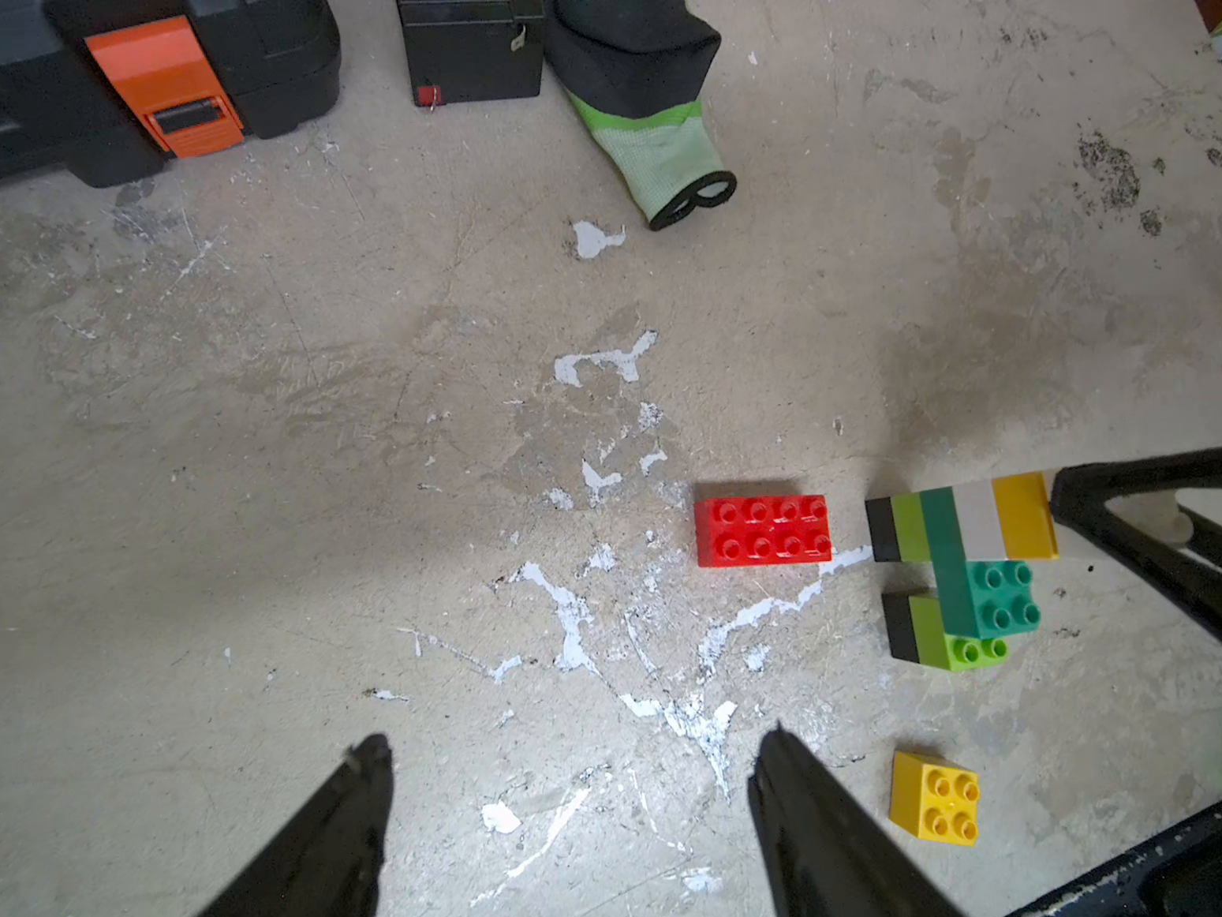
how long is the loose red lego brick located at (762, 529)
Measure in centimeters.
I'd put the loose red lego brick located at (762, 529) at 6.8 centimeters.
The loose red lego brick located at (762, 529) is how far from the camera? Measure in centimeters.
It's roughly 26.2 centimeters from the lens.
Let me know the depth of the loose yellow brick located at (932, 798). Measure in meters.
Close to 0.256 meters.
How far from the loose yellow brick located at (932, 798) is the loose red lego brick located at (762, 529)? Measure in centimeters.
They're about 14.5 centimeters apart.
